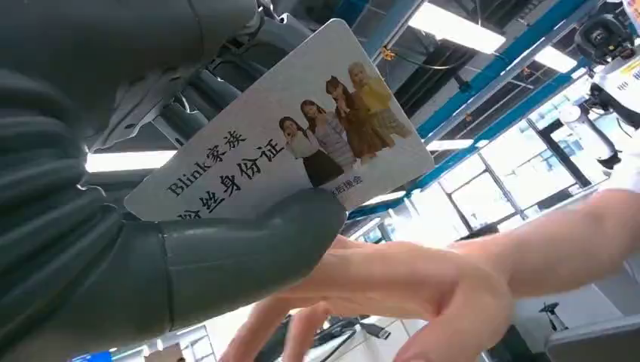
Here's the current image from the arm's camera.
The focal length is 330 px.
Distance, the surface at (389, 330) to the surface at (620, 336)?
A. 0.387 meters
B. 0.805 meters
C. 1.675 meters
A
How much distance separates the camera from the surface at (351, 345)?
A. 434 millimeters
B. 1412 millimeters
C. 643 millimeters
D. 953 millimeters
A
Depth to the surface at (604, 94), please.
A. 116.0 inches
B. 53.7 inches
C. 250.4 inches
B
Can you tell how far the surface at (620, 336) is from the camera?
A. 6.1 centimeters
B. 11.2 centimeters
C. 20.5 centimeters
B
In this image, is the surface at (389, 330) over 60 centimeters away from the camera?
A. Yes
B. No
B
